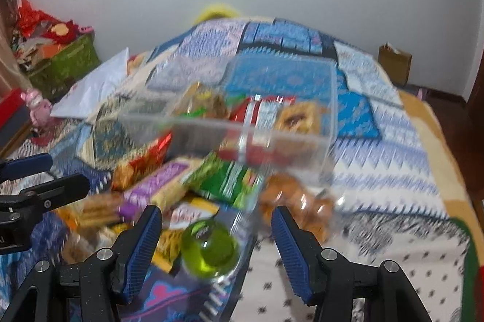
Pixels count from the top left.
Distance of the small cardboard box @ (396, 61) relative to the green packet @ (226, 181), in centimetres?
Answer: 125.3 centimetres
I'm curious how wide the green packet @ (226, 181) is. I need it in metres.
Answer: 0.060 metres
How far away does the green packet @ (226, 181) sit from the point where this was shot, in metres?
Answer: 0.215 metres
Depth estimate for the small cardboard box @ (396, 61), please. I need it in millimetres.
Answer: 826 millimetres
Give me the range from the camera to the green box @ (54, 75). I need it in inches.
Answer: 45.7 inches
